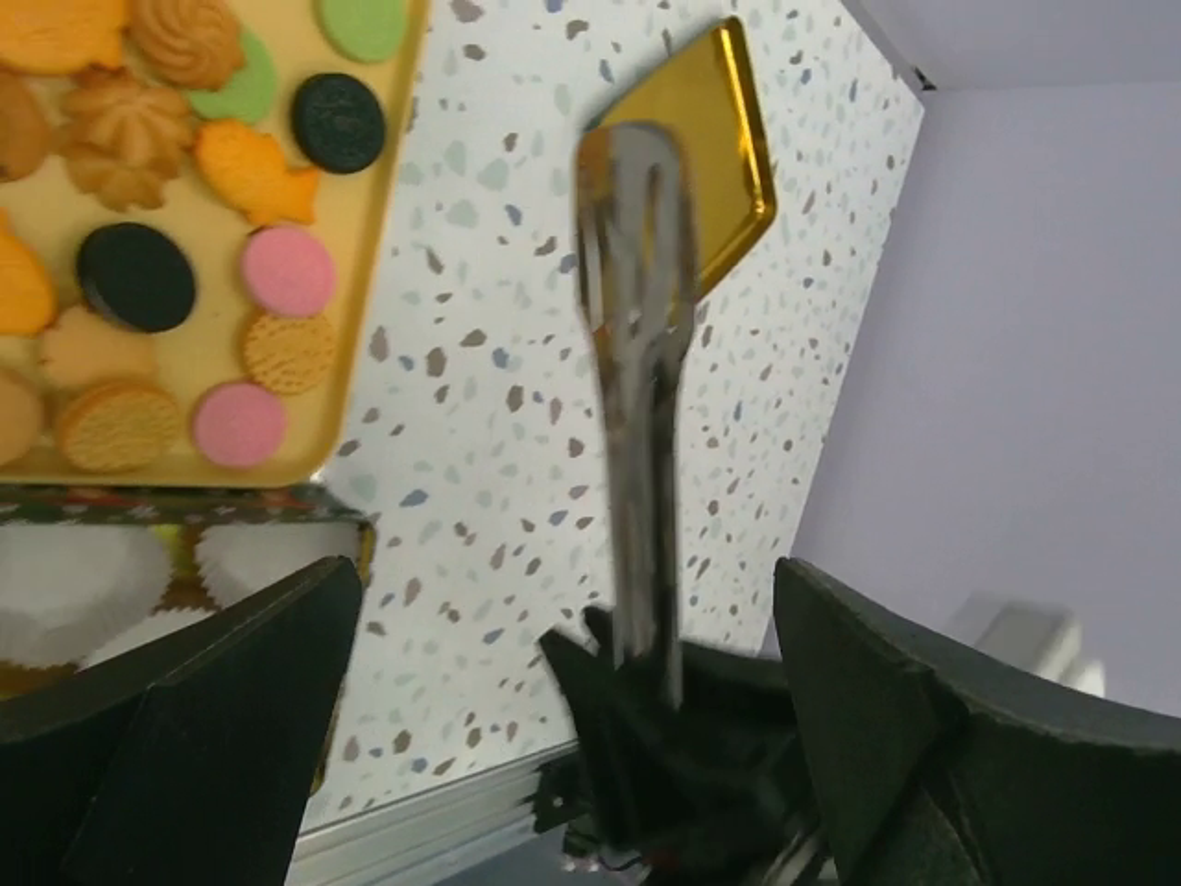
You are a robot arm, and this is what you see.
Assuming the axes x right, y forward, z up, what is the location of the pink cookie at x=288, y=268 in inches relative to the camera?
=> (-6.0, 13.7, 3.5)
